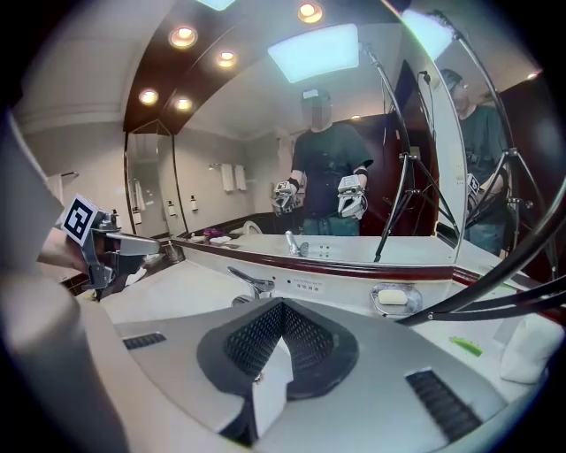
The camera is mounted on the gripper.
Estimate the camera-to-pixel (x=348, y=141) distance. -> 67.0 cm
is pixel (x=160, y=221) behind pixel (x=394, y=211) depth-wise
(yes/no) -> yes
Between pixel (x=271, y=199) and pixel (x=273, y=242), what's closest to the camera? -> pixel (x=273, y=242)
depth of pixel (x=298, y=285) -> 36.3 cm
